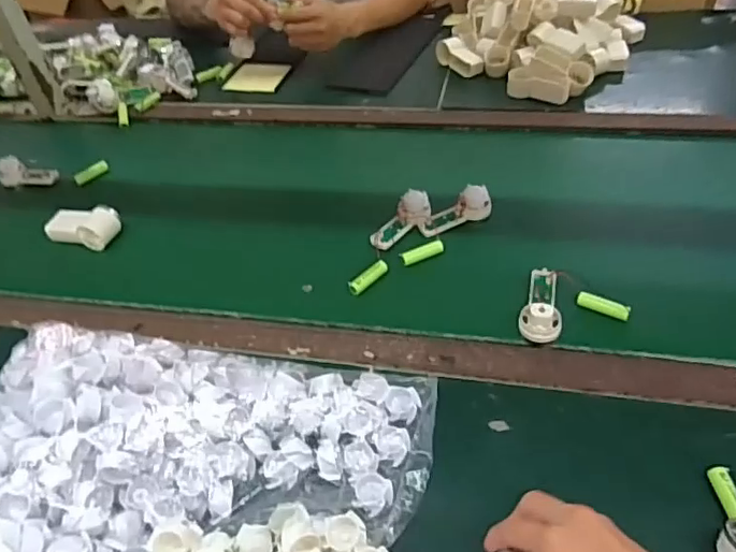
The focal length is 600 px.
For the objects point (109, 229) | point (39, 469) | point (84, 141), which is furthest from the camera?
point (84, 141)

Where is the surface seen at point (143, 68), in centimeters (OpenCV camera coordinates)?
(-39.8, -36.8, 105.9)

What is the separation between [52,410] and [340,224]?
449 millimetres

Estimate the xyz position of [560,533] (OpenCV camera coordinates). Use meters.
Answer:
(0.115, 0.154, 0.357)

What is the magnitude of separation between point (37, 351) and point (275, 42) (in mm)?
785

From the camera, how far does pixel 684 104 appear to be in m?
0.887

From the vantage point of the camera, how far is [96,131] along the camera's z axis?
3.259ft

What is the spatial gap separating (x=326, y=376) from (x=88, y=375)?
207mm

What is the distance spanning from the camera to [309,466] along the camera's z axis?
0.485 m

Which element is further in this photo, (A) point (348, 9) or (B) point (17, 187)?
(A) point (348, 9)

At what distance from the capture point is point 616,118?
0.889 meters

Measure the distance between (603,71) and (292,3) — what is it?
1.653 feet

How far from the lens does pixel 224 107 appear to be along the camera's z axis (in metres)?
0.989

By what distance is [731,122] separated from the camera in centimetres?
83.8

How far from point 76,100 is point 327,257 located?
578 millimetres

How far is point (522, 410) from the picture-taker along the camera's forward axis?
1.726ft

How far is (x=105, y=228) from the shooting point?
0.753 metres

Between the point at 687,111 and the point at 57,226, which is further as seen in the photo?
the point at 687,111

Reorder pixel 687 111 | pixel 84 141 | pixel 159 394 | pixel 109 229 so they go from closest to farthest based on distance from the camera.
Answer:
1. pixel 159 394
2. pixel 109 229
3. pixel 687 111
4. pixel 84 141

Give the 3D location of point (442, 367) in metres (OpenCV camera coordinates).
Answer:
(0.070, 0.087, 0.567)

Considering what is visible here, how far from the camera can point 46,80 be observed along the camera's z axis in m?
1.010

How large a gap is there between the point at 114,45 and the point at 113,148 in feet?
0.891

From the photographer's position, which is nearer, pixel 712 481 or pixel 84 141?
pixel 712 481
